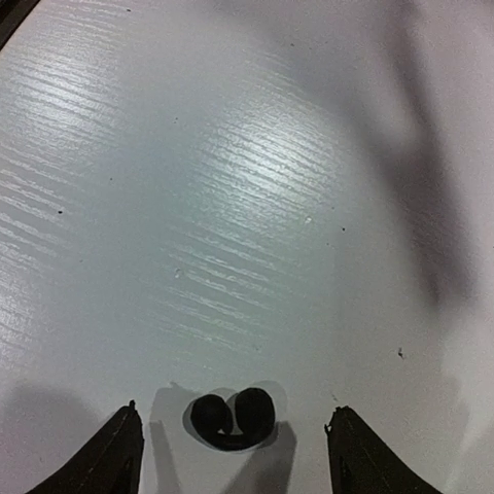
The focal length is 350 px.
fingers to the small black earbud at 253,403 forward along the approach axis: 15 millimeters
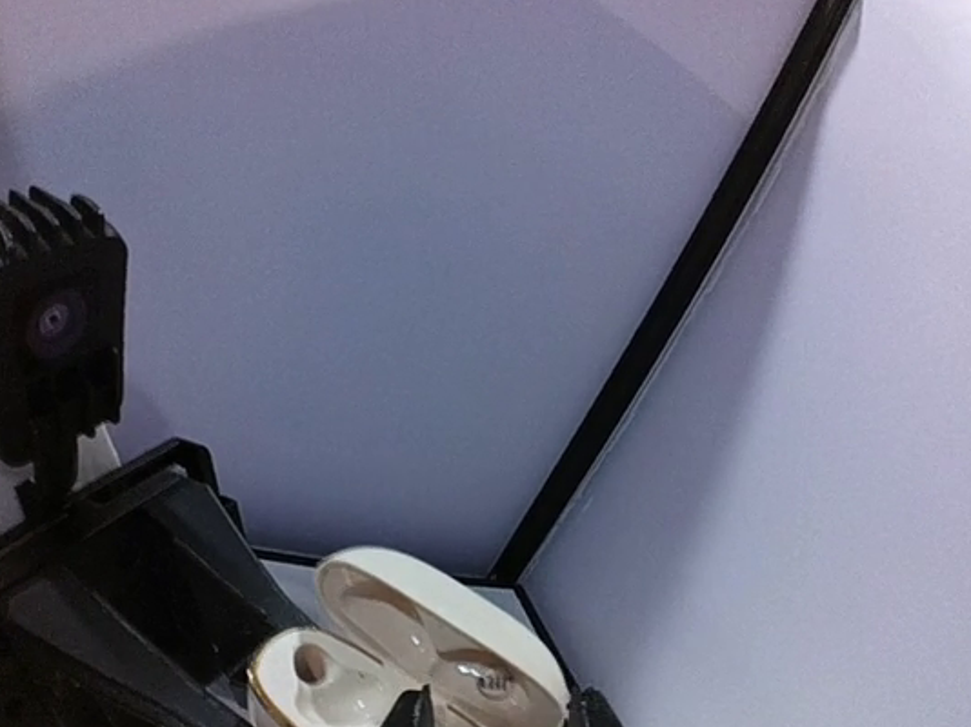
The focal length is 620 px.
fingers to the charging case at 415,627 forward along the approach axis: 15 millimeters
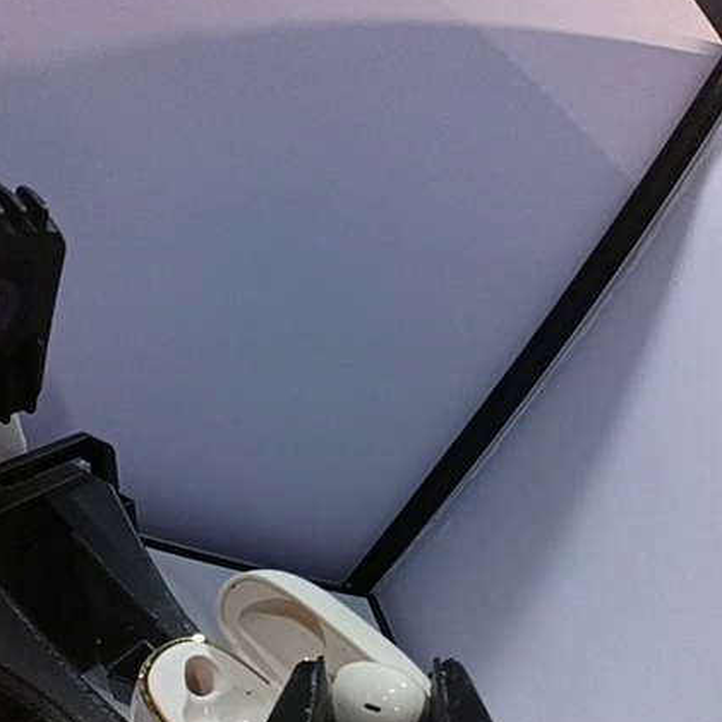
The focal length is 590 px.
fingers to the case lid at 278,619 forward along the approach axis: 15 millimeters
